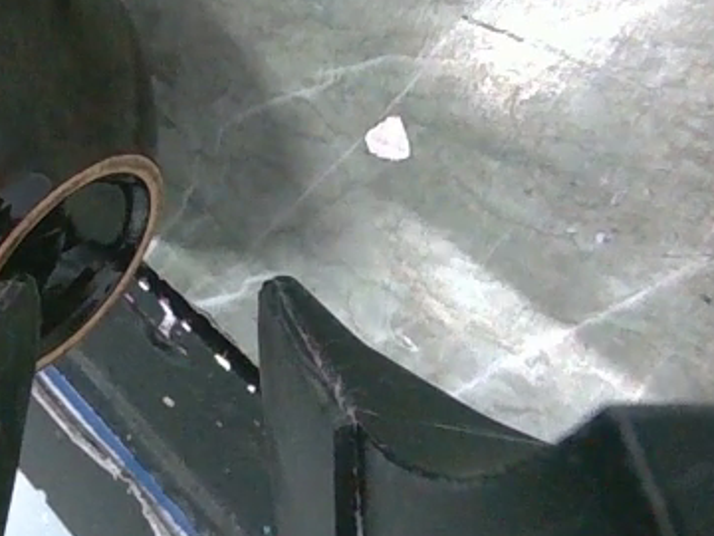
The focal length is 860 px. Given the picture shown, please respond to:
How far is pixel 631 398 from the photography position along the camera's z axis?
162 mm

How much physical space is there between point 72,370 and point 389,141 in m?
0.147

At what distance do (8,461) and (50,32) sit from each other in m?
0.069

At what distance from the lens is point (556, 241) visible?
16.0cm

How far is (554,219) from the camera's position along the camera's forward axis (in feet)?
0.521

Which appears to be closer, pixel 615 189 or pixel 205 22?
pixel 615 189

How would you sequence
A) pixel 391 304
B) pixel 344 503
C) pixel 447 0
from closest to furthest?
pixel 344 503 < pixel 447 0 < pixel 391 304

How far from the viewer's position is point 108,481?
0.268 m

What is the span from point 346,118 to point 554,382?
6.3cm

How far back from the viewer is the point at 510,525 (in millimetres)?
49

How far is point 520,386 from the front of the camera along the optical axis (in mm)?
174

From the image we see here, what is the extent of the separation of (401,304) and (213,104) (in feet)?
0.207

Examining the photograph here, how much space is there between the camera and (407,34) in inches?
6.41

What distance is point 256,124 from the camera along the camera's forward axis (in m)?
0.192

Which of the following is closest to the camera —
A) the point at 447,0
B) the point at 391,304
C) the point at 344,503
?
the point at 344,503

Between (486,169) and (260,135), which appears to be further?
(260,135)

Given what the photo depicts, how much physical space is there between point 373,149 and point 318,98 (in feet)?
0.054

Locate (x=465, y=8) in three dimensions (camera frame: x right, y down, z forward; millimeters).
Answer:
(19, -46, 155)

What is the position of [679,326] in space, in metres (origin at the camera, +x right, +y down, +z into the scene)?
(0.050, 0.009, 0.153)

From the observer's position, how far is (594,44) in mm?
145

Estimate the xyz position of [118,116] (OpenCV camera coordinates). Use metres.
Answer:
(-0.043, -0.027, 0.148)

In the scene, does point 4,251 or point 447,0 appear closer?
point 4,251

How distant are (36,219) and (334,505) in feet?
0.269
